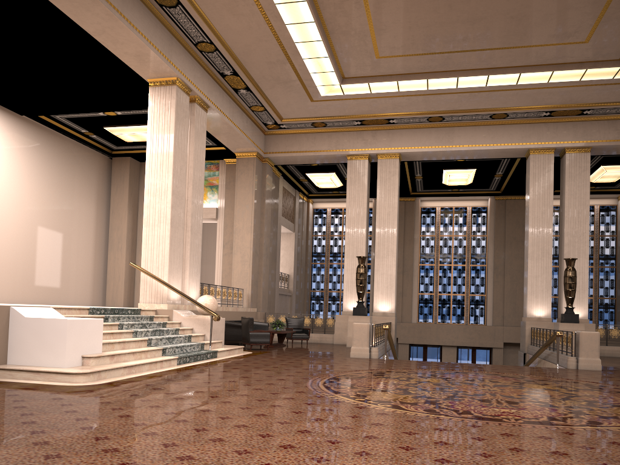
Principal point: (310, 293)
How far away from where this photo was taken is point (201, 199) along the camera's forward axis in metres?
13.9

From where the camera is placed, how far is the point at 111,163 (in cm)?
1950

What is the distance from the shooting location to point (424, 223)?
2459 cm

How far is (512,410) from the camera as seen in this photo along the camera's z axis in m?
6.00

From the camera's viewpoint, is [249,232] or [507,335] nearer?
[249,232]

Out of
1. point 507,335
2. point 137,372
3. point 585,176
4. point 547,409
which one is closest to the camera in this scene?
point 547,409

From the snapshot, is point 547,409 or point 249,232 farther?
point 249,232

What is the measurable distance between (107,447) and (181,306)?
9260mm

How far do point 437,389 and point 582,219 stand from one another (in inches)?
455

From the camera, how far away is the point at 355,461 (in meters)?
3.68

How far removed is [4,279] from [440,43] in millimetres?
12974

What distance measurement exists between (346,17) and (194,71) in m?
3.96

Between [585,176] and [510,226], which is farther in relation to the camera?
[510,226]

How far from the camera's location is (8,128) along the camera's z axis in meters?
14.8

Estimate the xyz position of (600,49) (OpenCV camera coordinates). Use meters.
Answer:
(6.87, -5.76, 12.60)

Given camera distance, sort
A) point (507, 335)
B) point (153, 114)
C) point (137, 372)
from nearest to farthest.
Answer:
1. point (137, 372)
2. point (153, 114)
3. point (507, 335)

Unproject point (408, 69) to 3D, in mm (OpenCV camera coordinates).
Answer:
(2583, -5856, 13919)

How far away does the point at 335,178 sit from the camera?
21312 millimetres

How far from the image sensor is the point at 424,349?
2383cm

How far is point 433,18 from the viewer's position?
11.5m

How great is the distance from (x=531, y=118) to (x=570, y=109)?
3.81 feet

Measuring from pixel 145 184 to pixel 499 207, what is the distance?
16292 mm

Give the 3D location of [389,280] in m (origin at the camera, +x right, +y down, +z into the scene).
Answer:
(2.60, -0.43, 17.52)
